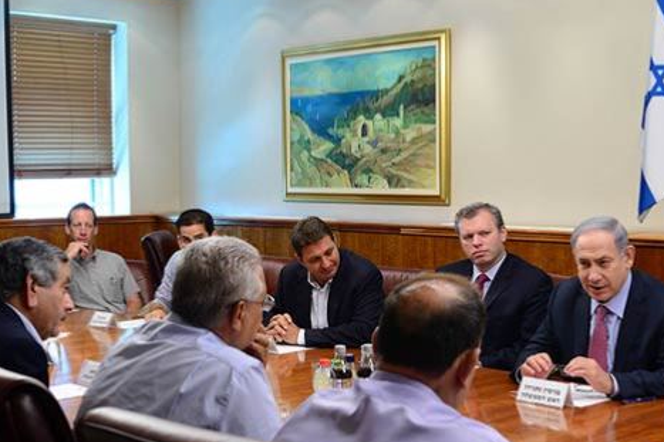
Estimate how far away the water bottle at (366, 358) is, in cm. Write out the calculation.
Opposite edges: (368, 343), (364, 377)
True size ≈ 12.5 cm
Size in pixels = √((368 - 364)² + (377 - 343)²) = 34 px
Focal length ≈ 1040 px
Distance = focal length · true size / size in pixels = 1040 · 12.5 / 34 = 382.4 cm
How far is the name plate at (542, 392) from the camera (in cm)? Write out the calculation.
Opposite edges: (517, 388), (568, 396)
True size ≈ 16.1 cm
Size in pixels = √((568 - 517)² + (396 - 388)²) = 52 px
Distance = focal length · true size / size in pixels = 1040 · 16.1 / 52 = 322.0 cm
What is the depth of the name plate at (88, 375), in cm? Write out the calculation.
Opposite edges: (94, 360), (81, 386)
True size ≈ 10.2 cm
Size in pixels = √((94 - 81)² + (386 - 360)²) = 29 px
Distance = focal length · true size / size in pixels = 1040 · 10.2 / 29 = 365.8 cm
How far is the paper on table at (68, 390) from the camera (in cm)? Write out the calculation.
Opposite edges: (52, 394), (86, 388)
True size ≈ 11.7 cm
Size in pixels = √((86 - 52)² + (394 - 388)²) = 35 px
Distance = focal length · true size / size in pixels = 1040 · 11.7 / 35 = 347.7 cm
